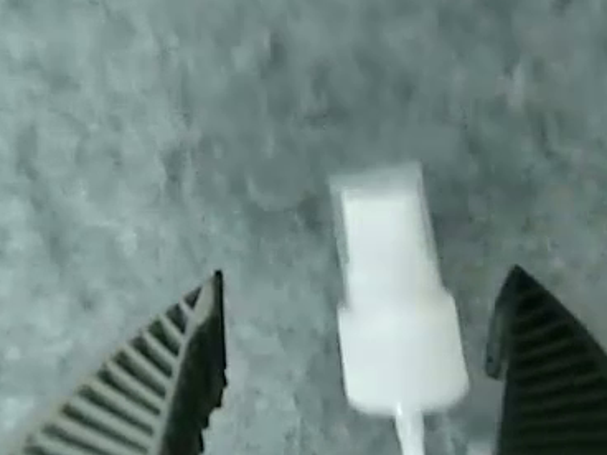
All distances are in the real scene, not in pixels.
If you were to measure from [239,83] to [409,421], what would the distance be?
0.073m

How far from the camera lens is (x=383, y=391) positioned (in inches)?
5.20

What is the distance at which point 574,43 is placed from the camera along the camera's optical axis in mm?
147

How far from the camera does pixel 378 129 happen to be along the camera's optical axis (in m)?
0.147

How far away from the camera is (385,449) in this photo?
0.155m

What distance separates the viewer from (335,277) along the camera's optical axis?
15.0 cm

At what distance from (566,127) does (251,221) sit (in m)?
0.066

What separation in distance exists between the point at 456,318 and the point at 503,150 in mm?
38

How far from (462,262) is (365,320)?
29mm

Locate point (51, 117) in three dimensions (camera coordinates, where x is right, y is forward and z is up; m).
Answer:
(-0.048, 0.144, 0.021)

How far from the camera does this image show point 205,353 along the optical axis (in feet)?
0.383

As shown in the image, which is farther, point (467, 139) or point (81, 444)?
point (467, 139)

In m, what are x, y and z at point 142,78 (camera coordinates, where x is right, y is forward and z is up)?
(-0.031, 0.144, 0.029)

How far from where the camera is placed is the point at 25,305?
0.148 m

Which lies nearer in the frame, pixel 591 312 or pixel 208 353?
pixel 208 353

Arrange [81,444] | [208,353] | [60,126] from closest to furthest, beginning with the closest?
1. [81,444]
2. [208,353]
3. [60,126]

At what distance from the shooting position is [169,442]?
0.096 m

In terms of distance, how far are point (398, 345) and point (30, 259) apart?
0.073 m

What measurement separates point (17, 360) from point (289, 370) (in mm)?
54

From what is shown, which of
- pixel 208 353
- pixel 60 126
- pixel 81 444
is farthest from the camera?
pixel 60 126

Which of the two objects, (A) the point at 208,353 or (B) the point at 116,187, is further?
(B) the point at 116,187

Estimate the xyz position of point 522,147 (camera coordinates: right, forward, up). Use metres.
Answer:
(0.044, 0.149, 0.016)

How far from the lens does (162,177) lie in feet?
0.479
